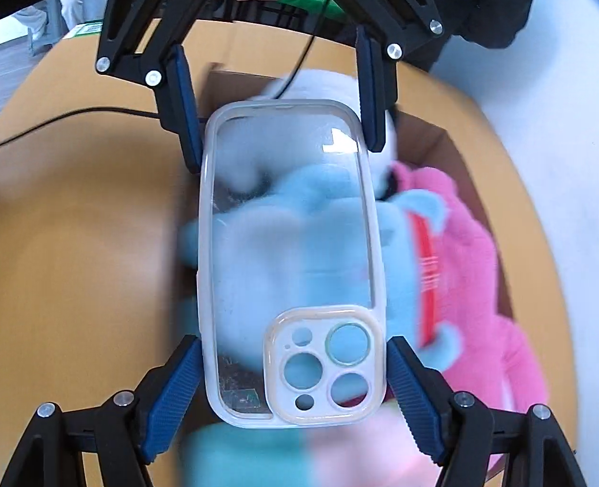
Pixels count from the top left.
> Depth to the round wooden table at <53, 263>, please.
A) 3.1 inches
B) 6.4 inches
B)
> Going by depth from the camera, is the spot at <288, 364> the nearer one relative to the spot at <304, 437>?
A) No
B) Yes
B)
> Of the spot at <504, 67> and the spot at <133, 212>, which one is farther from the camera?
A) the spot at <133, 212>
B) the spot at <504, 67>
B)
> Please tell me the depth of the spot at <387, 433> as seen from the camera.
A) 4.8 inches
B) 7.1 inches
B)
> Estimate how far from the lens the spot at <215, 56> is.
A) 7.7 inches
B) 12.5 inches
B)
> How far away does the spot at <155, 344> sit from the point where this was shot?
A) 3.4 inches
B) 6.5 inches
B)
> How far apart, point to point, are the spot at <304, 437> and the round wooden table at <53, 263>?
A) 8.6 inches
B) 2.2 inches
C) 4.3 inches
A)
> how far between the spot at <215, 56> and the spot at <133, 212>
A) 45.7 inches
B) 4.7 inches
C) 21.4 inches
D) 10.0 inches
D)
